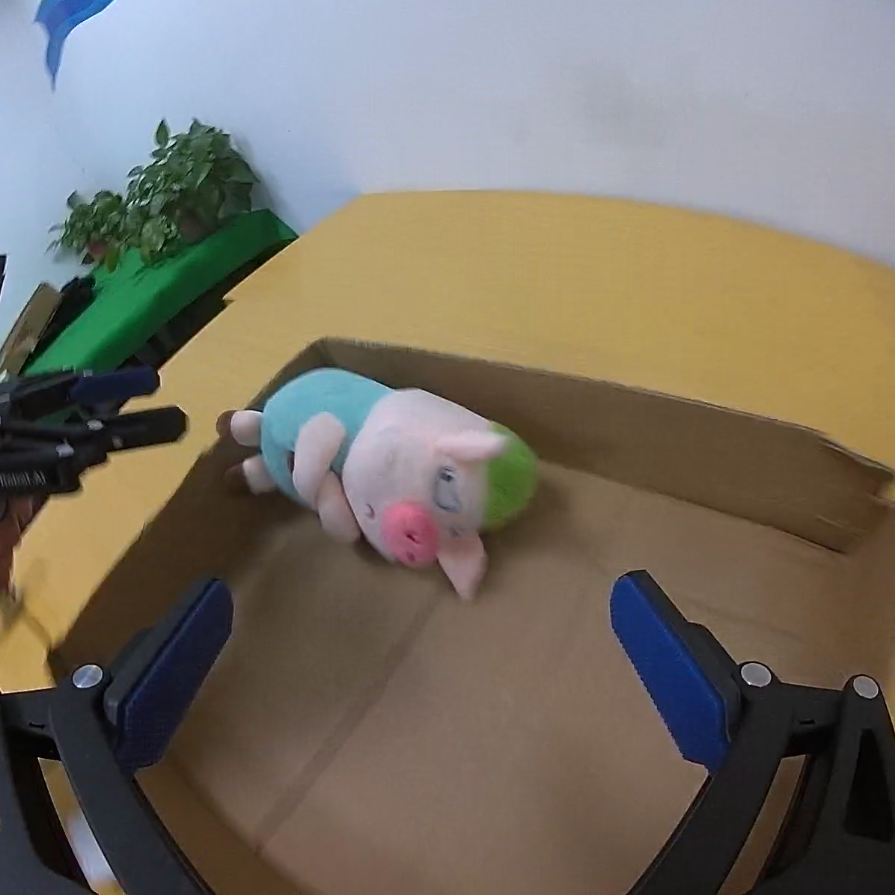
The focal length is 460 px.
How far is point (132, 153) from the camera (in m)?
1.21
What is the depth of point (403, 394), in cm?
28.1
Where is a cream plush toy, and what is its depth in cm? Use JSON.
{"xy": [411, 471], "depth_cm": 24.5}
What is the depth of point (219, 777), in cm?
22.4
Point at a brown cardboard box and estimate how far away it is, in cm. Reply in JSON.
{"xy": [379, 734], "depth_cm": 22.8}
